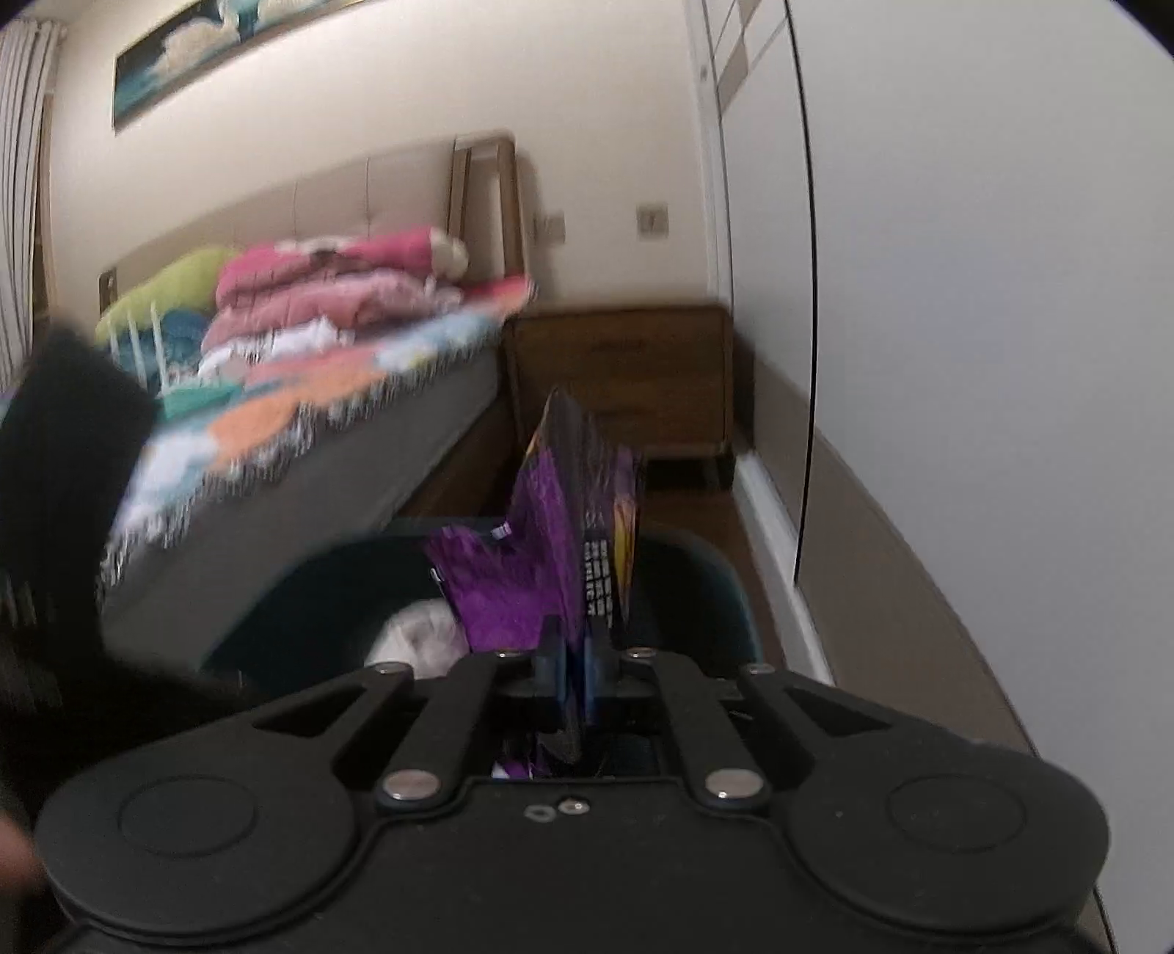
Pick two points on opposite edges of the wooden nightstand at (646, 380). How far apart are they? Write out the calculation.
True size ≈ 47.9 cm
Endpoints: (510, 383), (731, 379)
Size in pixels = √((731 - 510)² + (383 - 379)²) = 221 px
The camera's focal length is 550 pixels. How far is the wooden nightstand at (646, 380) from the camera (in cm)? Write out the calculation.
Depth = focal length · true size / size in pixels = 550 · 47.9 / 221 = 119.2 cm
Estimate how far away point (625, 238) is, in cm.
135.2
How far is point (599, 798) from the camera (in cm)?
5.6
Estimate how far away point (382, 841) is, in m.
0.046
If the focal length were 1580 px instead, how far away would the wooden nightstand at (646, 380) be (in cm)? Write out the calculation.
Depth = focal length · true size / size in pixels = 1580 · 47.9 / 221 = 342.5 cm
